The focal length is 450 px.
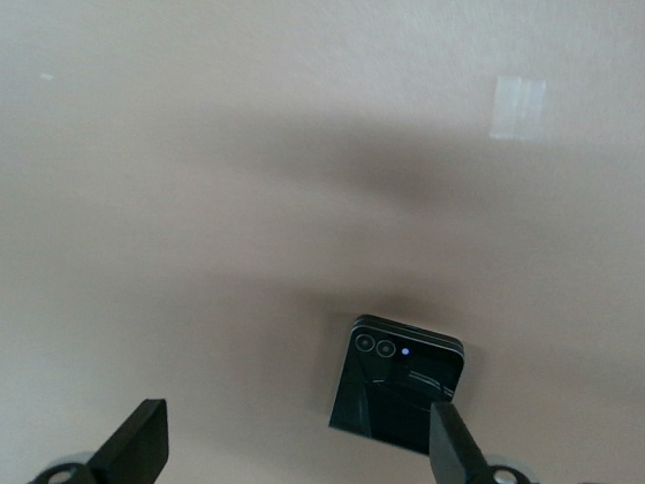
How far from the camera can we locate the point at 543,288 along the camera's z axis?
0.25 meters

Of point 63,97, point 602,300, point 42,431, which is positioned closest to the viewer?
point 602,300

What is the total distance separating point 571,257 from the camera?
0.24 meters

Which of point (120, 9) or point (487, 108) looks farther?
point (120, 9)

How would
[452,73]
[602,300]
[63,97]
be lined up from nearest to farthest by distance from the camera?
1. [452,73]
2. [602,300]
3. [63,97]

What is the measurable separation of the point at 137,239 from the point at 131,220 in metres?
0.01

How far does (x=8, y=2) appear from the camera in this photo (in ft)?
0.87

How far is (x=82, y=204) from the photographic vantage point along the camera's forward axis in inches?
11.83

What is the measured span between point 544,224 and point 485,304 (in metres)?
0.06

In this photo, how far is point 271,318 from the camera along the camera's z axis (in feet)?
0.98

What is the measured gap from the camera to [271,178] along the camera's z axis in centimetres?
26.7

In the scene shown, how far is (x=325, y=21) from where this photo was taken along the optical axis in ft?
0.76

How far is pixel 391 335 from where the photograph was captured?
26.8 centimetres

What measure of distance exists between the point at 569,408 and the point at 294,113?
24.5 cm

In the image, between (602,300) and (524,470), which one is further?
(524,470)

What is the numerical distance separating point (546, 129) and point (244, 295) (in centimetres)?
20.3

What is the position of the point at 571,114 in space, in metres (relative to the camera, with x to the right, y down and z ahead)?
(0.126, -0.064, 0.222)

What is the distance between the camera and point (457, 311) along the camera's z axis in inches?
10.58

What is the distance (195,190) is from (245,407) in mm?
160

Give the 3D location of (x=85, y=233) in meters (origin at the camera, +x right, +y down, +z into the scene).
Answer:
(-0.163, -0.006, 0.307)

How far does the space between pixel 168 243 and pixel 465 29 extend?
0.711 ft

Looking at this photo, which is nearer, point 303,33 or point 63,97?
point 303,33

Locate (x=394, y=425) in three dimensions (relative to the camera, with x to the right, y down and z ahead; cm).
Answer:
(4.7, 12.0, 28.9)
